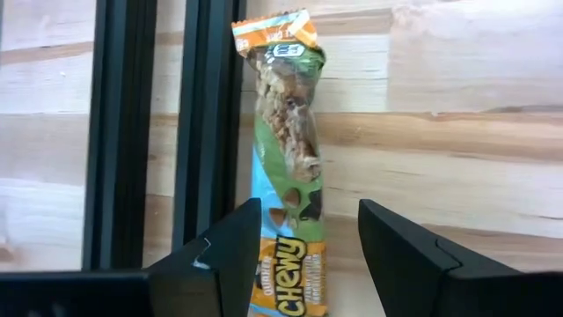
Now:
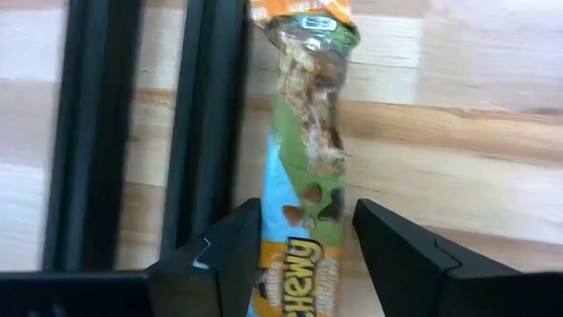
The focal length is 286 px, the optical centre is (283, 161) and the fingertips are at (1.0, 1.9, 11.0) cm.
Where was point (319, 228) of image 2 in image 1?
[301, 227]
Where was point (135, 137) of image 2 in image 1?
[152, 156]
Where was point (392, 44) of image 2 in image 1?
[363, 59]
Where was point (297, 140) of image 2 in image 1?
[276, 151]
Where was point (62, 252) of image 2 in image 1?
[98, 255]
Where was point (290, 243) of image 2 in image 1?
[278, 241]
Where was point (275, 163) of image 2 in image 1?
[260, 171]
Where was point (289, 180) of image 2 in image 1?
[272, 185]
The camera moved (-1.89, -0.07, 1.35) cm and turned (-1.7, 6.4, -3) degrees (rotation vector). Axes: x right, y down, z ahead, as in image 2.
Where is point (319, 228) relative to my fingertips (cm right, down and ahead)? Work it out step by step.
Same point in image 1: (301, 227)
Lens distortion: small
Corrected for the turn = (301, 227) rotated by (1.7, -6.4, 3) degrees = (266, 218)
Disparity in x = 266 − 319 = -53 px
Pixels from centre = 266 − 283 = -17 px
Depth = (focal length × move right − pixels from centre × move ahead) ÷ disparity = (286 × (-1.89) − (-17) × 1.35) ÷ (-53) = (-540.54 − (-22.95)) ÷ (-53) = -517.59 ÷ (-53) = 9.8 cm
Right of the camera = (x − centre x) × depth ÷ focal length = (319 − 283) × 9.8 ÷ 286 = 1.2 cm
Down from the camera = (y − centre y) × depth ÷ focal length = (228 − 161) × 9.8 ÷ 286 = 2.3 cm
Offset = (right, down, depth) − fingertips = (1.2, 2.3, 9.8) − (1.0, 1.9, 11.0) = (0.2, 0.4, -1.2) cm
Is that point where the fingertips would close? yes
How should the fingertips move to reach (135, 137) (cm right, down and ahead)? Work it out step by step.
Same point in image 1: (152, 156)
Lens distortion: small
Corrected for the turn = (152, 156) rotated by (1.7, -6.4, 3) degrees = (112, 139)
Disparity in x = 112 − 135 = -23 px
Pixels from centre = 112 − 283 = -171 px
Depth = (focal length × move right − pixels from centre × move ahead) ÷ disparity = (286 × (-1.89) − (-171) × 1.35) ÷ (-23) = (-540.54 − (-230.85)) ÷ (-23) = -309.69 ÷ (-23) = 13.5 cm
Right of the camera = (x − centre x) × depth ÷ focal length = (135 − 283) × 13.5 ÷ 286 = -7.0 cm
Down from the camera = (y − centre y) × depth ÷ focal length = (137 − 161) × 13.5 ÷ 286 = -1.1 cm
Offset = (right, down, depth) − fingertips = (-7.0, -1.1, 13.5) − (1.0, 1.9, 11.0) = (-8.0, -3.0, 2.5) cm
Is that point where the fingertips would close? no
